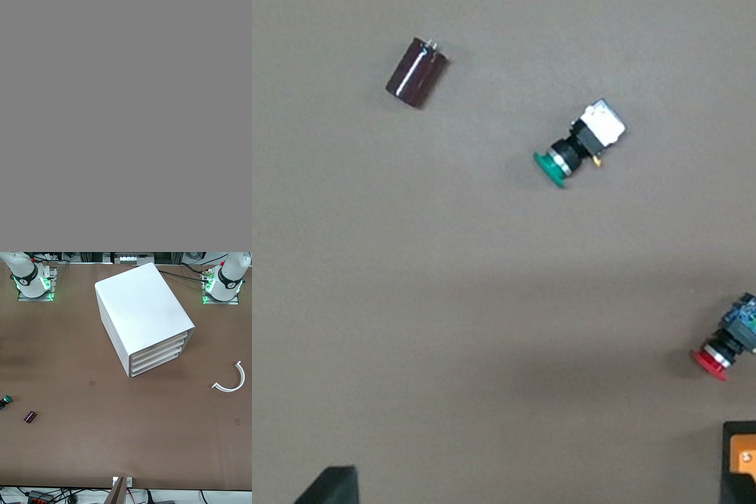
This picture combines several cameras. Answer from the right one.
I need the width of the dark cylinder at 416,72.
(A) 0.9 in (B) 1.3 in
(B) 1.3 in
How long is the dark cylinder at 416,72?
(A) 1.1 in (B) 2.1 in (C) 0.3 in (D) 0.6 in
(B) 2.1 in
